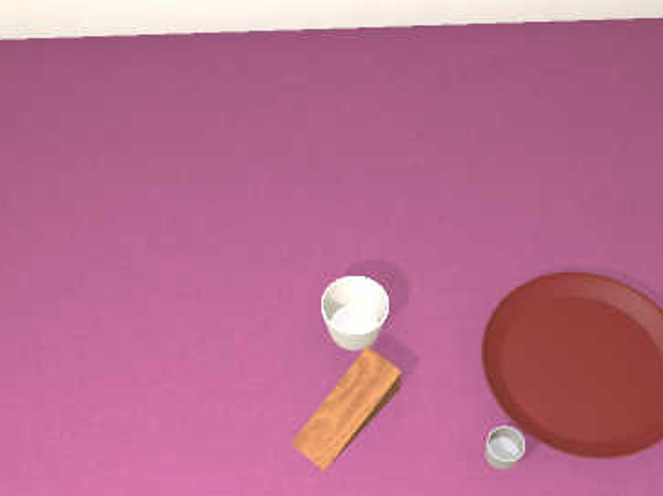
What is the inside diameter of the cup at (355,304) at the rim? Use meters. 0.069 meters
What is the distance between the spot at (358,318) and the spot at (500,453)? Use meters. 0.217 meters
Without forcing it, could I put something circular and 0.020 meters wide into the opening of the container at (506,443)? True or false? true
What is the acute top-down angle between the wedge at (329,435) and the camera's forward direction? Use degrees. 42 degrees
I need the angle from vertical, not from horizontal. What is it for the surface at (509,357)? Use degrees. 88 degrees
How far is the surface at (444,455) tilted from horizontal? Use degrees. 0 degrees
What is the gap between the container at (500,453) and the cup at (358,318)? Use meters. 0.160 meters
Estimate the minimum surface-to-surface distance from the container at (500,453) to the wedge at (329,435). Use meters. 0.109 meters
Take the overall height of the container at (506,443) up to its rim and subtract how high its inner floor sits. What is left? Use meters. 0.022 meters
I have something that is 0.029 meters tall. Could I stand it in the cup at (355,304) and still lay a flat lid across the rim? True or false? true
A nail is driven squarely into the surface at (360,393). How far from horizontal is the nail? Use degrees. 70 degrees
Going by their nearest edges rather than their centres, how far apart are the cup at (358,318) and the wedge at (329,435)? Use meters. 0.012 meters
